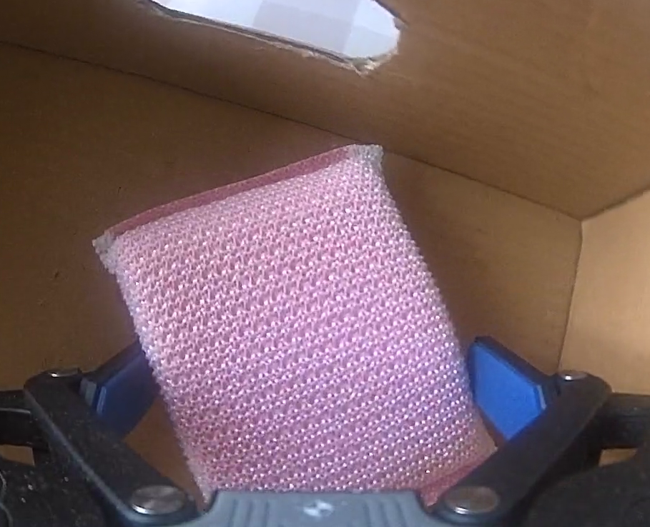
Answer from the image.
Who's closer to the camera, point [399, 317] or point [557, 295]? point [399, 317]
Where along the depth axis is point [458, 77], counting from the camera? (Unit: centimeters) 13.6 centimeters
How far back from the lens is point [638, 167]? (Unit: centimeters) 14.9 centimeters
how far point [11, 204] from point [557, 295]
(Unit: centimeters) 20.9 centimeters
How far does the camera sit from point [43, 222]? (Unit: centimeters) 17.3 centimeters
